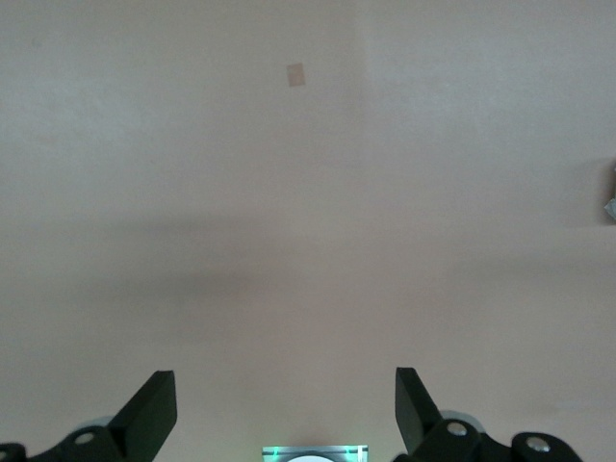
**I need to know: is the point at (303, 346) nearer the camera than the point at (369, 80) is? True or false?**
False.

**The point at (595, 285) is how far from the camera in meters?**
0.60 m.

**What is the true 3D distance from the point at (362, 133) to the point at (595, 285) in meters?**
0.46 m.

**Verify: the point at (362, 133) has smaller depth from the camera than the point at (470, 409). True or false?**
True.

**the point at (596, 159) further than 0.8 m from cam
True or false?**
False.

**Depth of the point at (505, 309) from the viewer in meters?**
0.61 m.

